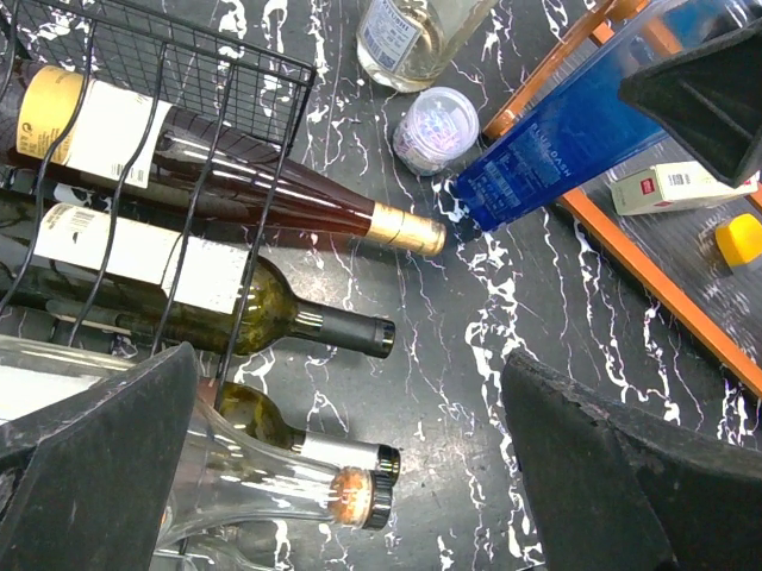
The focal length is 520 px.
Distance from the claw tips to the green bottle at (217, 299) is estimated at 19.3 cm.
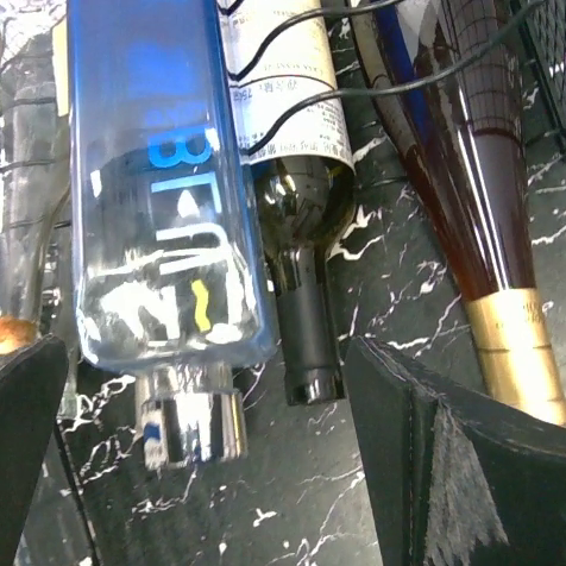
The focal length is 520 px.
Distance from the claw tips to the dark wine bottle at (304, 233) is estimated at 12.7 cm.
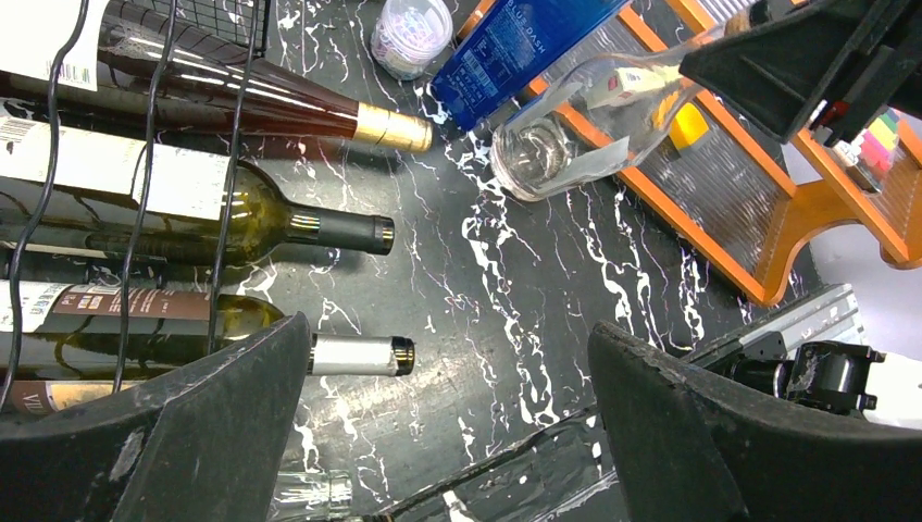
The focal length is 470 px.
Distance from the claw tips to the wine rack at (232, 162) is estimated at 19.6 cm.
